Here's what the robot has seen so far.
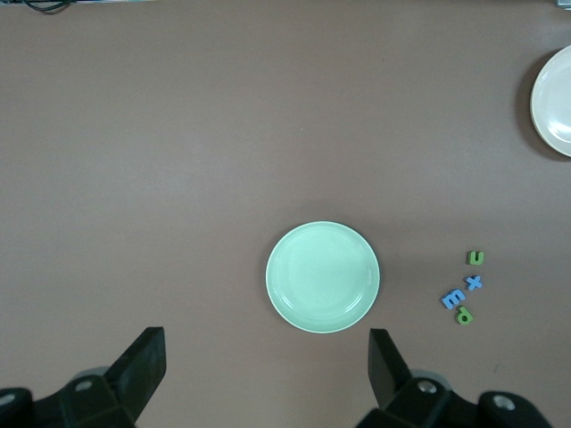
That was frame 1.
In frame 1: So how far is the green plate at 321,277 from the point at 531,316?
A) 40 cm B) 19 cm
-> A) 40 cm
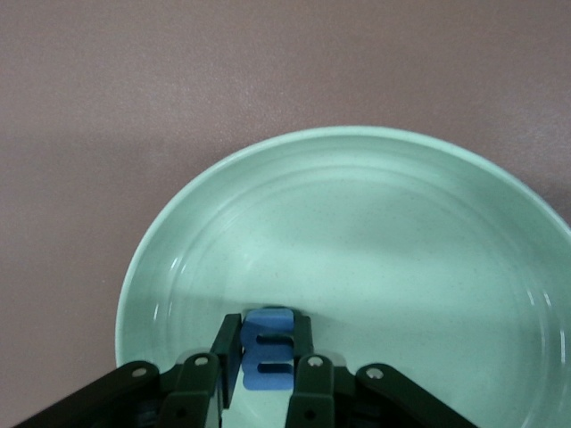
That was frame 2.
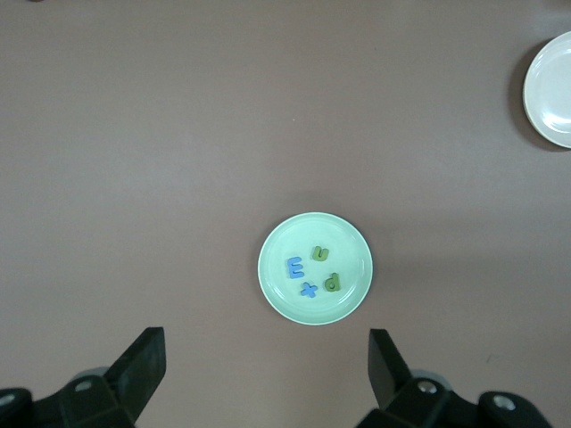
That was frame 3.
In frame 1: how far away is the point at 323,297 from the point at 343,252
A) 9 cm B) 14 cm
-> A) 9 cm
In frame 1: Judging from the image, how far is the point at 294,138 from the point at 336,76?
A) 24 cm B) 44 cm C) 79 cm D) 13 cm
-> D) 13 cm
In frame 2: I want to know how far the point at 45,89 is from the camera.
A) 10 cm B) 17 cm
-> B) 17 cm
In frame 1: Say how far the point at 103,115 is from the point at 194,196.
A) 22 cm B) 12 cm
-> A) 22 cm
